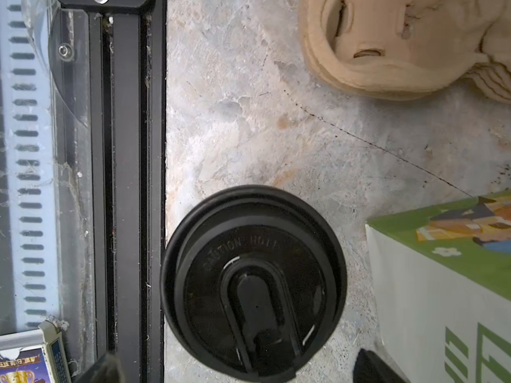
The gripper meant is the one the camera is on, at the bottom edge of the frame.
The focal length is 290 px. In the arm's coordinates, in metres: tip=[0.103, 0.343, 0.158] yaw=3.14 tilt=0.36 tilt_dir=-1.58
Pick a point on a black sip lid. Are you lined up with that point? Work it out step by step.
Black sip lid: pixel (253, 265)
Going straight down, the gripper lands at: (232, 323)
Offset right in the picture: about 0.009 m
Offset up in the picture: about 0.023 m
Picture right, in the arm's axes = (cos(yaw), sin(yaw)) = (cos(3.14), sin(3.14)) = (-1.000, 0.002)
Picture up, in the arm's axes = (-sin(yaw), cos(yaw)) = (-0.002, -1.000)
Move = offset right * picture right + offset up * picture up = 0.009 * (-1.000, 0.002) + 0.023 * (-0.002, -1.000) = (-0.009, -0.023) m
New position = tip + move = (0.103, 0.343) + (-0.009, -0.023) = (0.094, 0.320) m
Distance to move = sqrt((-0.009)^2 + (-0.023)^2) = 0.025 m
Lined up (within 0.02 m)? 0.025 >= 0.02, so no
